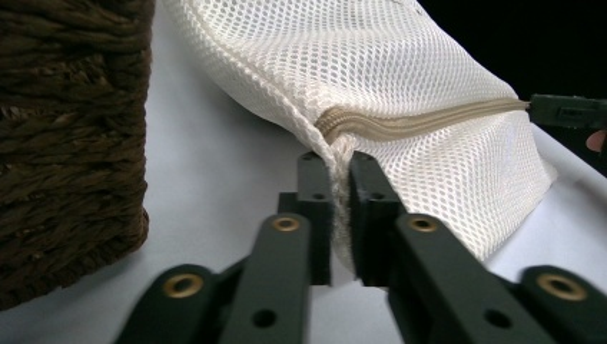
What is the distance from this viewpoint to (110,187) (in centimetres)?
7.5

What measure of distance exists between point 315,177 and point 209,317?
0.05m

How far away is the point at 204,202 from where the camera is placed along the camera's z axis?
0.13 meters

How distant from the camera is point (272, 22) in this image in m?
0.15

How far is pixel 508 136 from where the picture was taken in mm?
215

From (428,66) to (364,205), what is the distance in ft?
0.38

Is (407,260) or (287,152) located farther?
(287,152)

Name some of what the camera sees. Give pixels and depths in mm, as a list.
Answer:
- beige zip (430,122): 163 mm

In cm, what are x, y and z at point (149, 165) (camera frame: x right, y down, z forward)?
(-6.5, -0.3, 13.1)

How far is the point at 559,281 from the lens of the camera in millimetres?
55

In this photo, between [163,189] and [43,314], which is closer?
[43,314]

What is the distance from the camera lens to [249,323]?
1.83 inches

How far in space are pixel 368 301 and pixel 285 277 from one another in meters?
0.09

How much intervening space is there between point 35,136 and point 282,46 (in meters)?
0.09

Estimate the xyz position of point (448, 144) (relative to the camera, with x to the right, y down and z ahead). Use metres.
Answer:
(0.077, -0.015, 0.165)

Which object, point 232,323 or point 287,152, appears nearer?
point 232,323

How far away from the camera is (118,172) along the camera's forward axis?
0.239ft

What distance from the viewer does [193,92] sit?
170 mm
